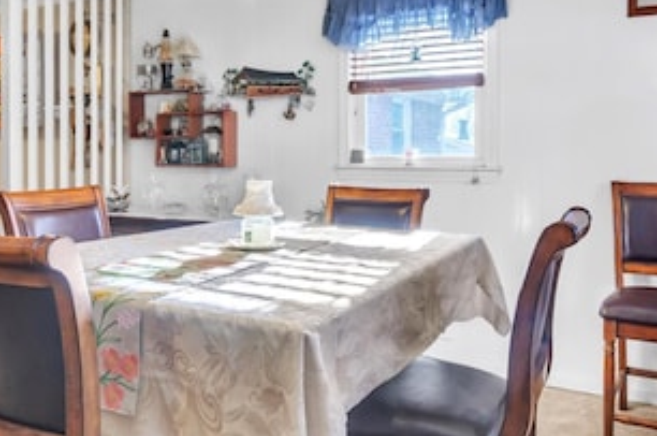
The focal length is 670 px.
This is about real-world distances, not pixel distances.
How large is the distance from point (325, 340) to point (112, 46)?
380cm

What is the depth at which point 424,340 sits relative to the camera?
1.72m

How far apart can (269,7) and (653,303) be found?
8.60 ft

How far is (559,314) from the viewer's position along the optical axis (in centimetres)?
336

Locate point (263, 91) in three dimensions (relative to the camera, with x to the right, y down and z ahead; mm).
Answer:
(-397, -765, 3935)

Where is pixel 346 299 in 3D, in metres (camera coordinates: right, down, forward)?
(0.03, 0.16, 1.38)

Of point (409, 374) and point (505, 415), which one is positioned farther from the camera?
point (409, 374)

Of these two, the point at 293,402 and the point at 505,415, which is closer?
the point at 293,402

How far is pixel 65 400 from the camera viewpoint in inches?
44.0

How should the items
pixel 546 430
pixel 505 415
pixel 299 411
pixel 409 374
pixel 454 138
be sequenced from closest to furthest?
pixel 299 411, pixel 505 415, pixel 409 374, pixel 546 430, pixel 454 138

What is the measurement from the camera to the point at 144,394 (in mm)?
1284

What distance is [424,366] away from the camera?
1810mm

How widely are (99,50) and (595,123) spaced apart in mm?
3136

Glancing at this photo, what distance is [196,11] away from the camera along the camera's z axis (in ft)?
13.9

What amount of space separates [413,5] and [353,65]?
0.48 m

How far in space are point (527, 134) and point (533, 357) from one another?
2136 mm

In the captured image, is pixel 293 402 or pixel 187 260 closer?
pixel 293 402

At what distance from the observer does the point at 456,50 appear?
3.51 meters

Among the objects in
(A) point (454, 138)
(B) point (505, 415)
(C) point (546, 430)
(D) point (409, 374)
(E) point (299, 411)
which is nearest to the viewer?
(E) point (299, 411)

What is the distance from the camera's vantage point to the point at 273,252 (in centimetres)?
199

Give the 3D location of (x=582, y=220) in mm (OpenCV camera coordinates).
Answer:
(560, 1, 1503)

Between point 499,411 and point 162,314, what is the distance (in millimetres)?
792

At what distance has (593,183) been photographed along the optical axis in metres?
3.23
